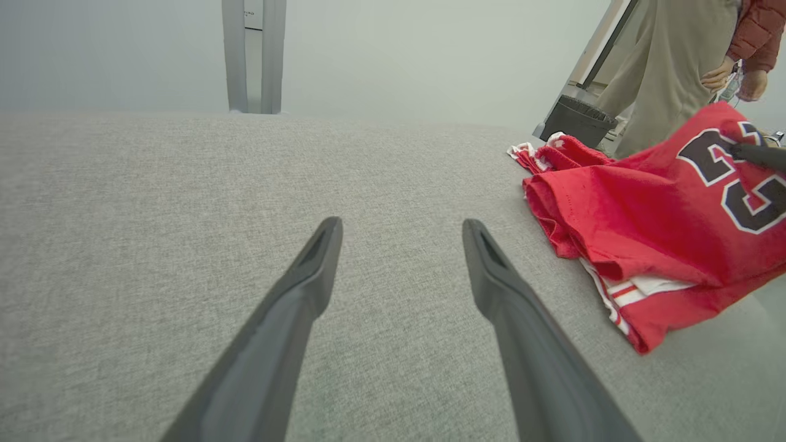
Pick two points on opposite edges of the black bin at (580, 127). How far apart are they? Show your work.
Real size ≈ 22.7 cm
Endpoints: (549, 115), (603, 137)
Apparent size = √((603 - 549)² + (137 - 115)²) = 58 px
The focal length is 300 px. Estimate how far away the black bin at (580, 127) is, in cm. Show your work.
Depth = focal length · real size / apparent size = 300 · 22.7 / 58 = 117.4 cm
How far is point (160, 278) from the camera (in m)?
0.145
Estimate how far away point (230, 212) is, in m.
0.189
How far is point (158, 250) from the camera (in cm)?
15.6
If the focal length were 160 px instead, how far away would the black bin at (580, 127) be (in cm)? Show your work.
Depth = focal length · real size / apparent size = 160 · 22.7 / 58 = 62.6 cm
